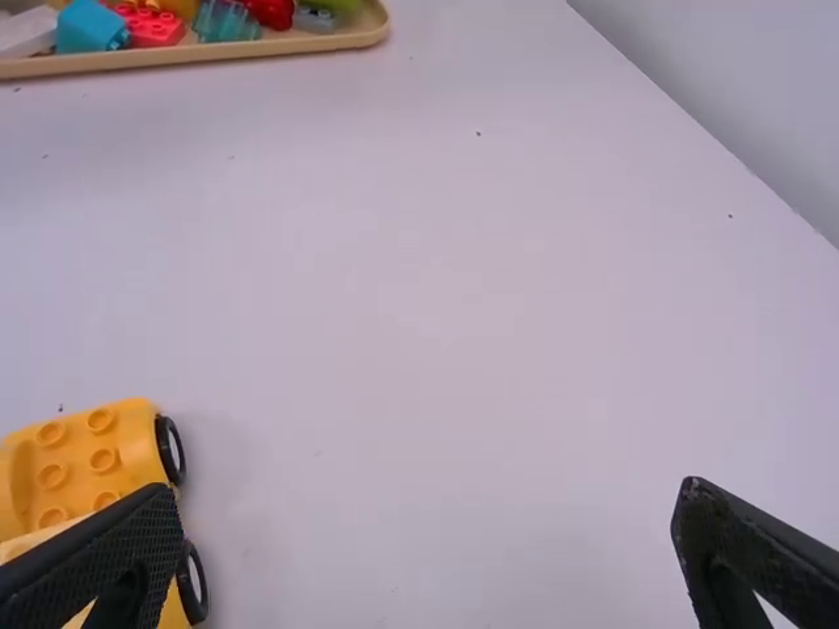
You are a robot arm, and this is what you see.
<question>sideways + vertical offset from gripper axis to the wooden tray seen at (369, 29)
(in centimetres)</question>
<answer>Shift 4.5 cm left and 10.4 cm up.</answer>
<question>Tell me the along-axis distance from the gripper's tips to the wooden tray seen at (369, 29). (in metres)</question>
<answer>I'd say 0.402 m.</answer>
